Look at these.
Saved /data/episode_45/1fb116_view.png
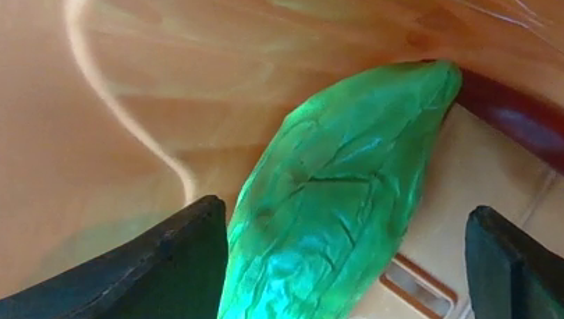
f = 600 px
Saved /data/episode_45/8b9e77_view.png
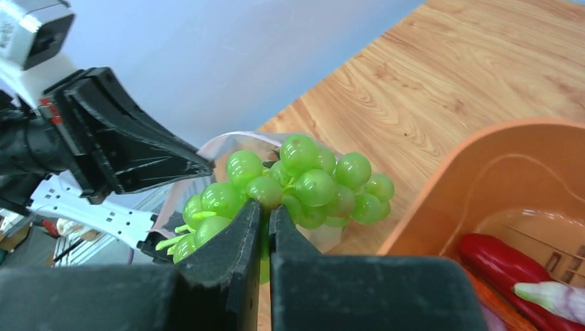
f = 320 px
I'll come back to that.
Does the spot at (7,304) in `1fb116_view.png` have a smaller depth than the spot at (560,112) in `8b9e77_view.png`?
yes
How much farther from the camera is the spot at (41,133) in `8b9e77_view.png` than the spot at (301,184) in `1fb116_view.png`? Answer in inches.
3.8 inches
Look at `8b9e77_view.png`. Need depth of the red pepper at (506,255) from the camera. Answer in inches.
13.0 inches
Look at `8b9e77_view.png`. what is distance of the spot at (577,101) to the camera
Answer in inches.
17.4 inches
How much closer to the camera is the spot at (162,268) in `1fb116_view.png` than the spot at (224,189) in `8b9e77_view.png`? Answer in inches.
1.3 inches
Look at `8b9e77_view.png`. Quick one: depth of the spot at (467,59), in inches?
22.5 inches
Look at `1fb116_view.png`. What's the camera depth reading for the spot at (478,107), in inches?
5.9 inches
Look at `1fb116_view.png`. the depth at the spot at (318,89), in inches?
6.1 inches
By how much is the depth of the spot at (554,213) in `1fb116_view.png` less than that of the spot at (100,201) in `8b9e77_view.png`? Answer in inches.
4.5 inches
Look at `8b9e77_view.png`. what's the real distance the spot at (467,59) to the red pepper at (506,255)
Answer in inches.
14.9 inches
